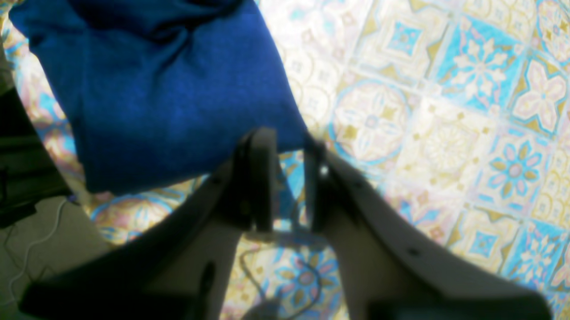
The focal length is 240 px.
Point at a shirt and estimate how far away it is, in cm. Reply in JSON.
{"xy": [169, 98], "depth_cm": 19.0}
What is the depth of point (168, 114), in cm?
19.0
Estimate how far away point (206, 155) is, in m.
0.198
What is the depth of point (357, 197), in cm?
7.5
